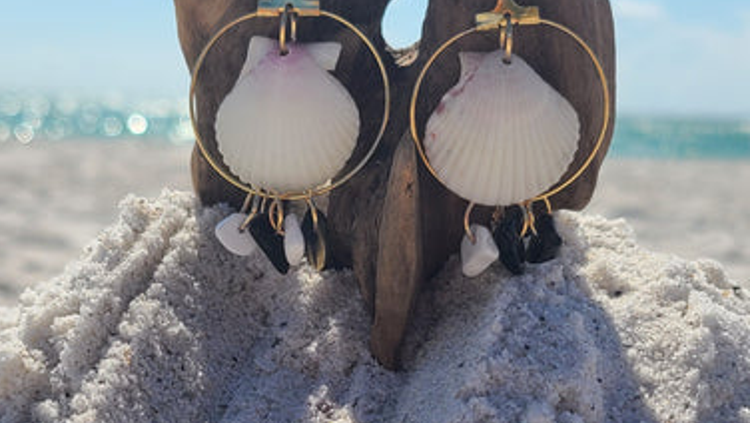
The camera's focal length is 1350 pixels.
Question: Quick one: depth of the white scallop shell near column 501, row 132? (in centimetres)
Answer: 19.5 cm

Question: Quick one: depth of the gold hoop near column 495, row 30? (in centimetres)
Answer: 20.2 cm

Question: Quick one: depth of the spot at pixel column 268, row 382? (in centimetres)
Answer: 20.2 cm

